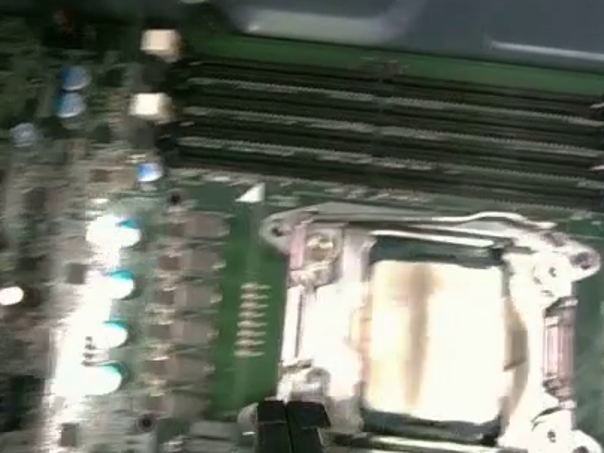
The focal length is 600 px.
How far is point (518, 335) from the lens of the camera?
179 mm

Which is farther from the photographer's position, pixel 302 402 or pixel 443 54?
pixel 443 54

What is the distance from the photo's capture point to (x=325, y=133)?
7.39 inches

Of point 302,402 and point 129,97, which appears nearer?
point 302,402

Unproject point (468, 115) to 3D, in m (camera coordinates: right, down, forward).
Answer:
(0.053, -0.036, 0.193)

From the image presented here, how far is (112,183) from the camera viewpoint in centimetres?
18.1

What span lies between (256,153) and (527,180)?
0.085 metres

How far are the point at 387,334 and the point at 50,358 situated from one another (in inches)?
3.92

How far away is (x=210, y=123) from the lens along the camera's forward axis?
0.184m

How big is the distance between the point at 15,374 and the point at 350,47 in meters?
0.147

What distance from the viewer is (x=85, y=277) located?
0.176 m

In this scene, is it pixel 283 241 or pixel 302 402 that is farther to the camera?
pixel 283 241

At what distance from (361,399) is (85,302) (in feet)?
0.281

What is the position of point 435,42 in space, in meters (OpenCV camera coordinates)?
(0.043, -0.060, 0.194)

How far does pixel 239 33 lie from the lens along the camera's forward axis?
19.4 cm

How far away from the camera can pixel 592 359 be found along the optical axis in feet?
0.614

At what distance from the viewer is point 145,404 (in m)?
0.172
